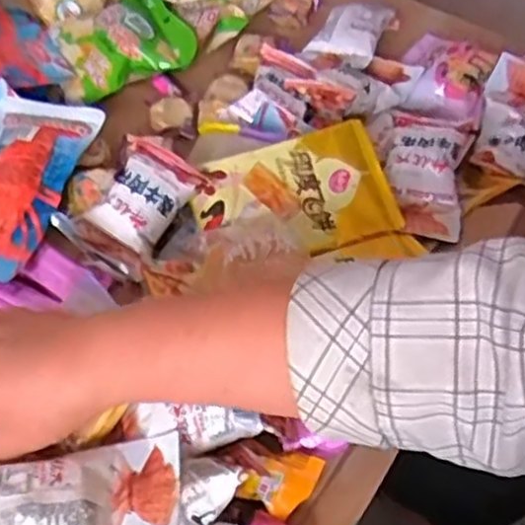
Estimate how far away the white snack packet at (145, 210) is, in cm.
56.1
